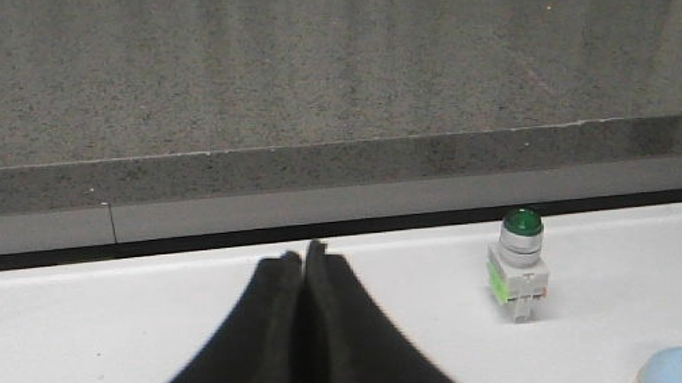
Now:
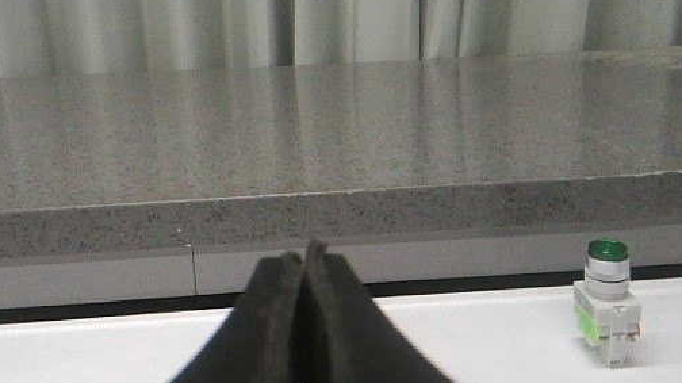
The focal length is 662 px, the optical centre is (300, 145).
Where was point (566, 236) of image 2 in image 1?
[485, 179]
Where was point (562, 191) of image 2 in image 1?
[485, 142]
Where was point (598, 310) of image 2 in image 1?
[509, 278]
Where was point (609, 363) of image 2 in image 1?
[515, 318]
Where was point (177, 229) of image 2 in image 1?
[90, 188]
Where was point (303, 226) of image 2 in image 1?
[225, 182]
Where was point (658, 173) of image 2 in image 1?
[580, 123]
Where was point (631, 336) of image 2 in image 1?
[537, 297]
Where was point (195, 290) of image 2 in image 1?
[114, 238]
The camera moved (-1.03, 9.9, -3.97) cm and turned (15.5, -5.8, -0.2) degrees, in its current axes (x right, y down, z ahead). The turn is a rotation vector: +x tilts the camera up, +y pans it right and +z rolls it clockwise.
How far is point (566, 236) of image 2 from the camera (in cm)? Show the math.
Same point in image 1: (485, 179)
Lens distortion: small
Corrected for the turn = (485, 179) rotated by (-15.5, 5.8, 0.2) degrees = (572, 371)
Shift in y = 371 - 236 = 135 px
Pixels from centre = 371 - 145 = 226 px
Depth = (focal length × move down - pixels from centre × move ahead) / shift = (662 × 9.9 - 226 × (-3.97)) / 135 = (6553.8 - (-897.22)) / 135 = 7451.02 / 135 = 55.2 cm
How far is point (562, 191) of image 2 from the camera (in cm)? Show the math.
Same point in image 1: (485, 142)
Lens distortion: small
Corrected for the turn = (485, 142) rotated by (-15.5, 5.8, 0.2) degrees = (568, 330)
Shift in y = 330 - 191 = 139 px
Pixels from centre = 330 - 145 = 185 px
Depth = (focal length × move down - pixels from centre × move ahead) / shift = (662 × 9.9 - 185 × (-3.97)) / 139 = (6553.8 - (-734.45)) / 139 = 7288.25 / 139 = 52.4 cm
